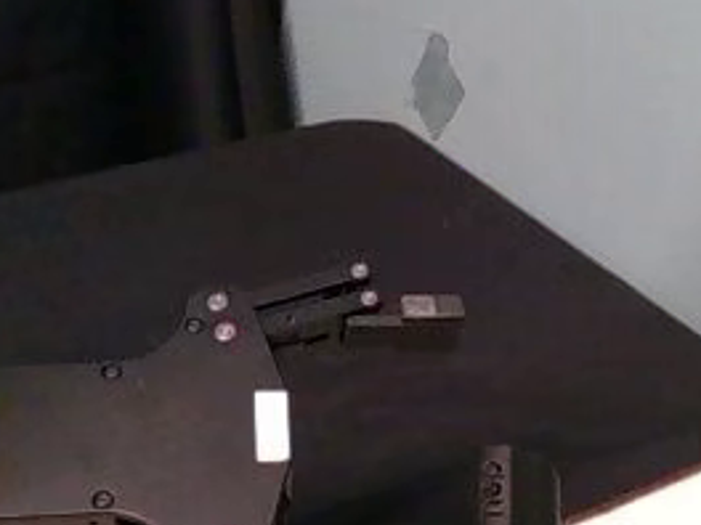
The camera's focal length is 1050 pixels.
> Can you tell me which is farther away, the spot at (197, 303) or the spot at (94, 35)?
the spot at (94, 35)
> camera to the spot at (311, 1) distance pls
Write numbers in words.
thirty-three inches
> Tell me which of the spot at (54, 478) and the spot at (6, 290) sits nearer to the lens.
the spot at (54, 478)
